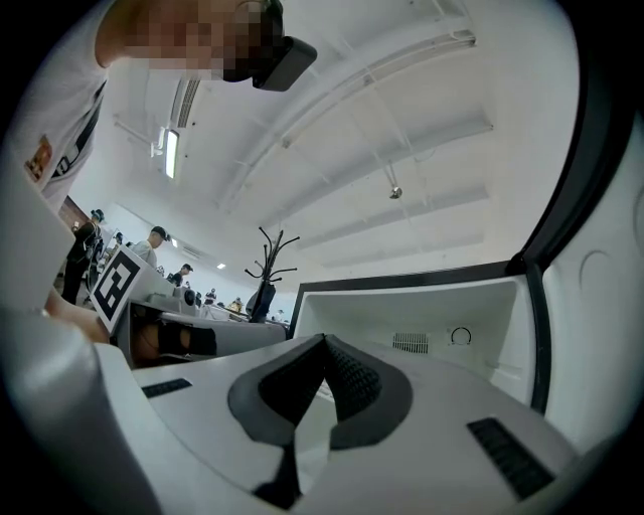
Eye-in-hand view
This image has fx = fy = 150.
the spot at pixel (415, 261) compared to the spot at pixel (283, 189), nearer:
The spot at pixel (283, 189).
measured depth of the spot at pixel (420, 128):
191cm.
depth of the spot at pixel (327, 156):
280cm.
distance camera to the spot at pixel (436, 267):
467cm.
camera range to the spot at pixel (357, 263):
592cm.
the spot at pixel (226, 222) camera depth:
473cm.
